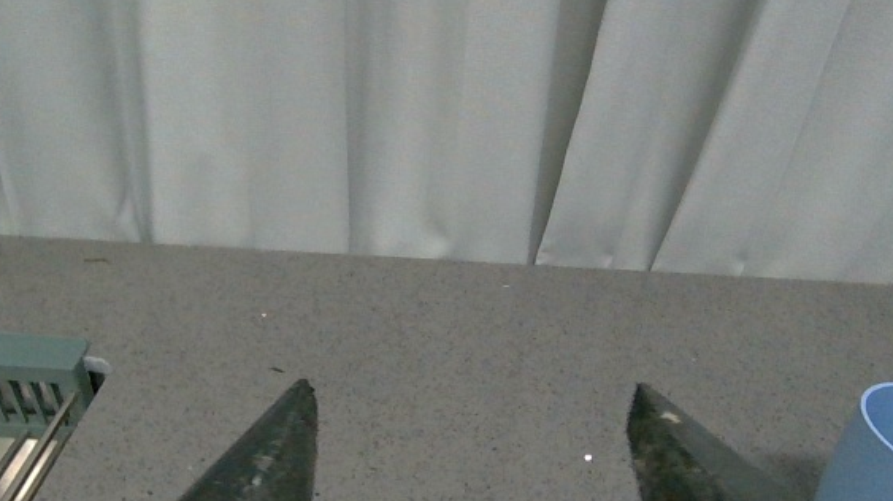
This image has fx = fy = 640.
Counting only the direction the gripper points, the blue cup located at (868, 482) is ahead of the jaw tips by 0.17 metres.
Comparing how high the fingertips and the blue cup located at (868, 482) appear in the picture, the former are higher.
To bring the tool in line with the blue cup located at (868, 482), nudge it right.
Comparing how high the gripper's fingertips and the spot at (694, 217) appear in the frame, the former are lower.
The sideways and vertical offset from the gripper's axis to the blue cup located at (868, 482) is 0.25 metres to the right and 0.21 metres down.
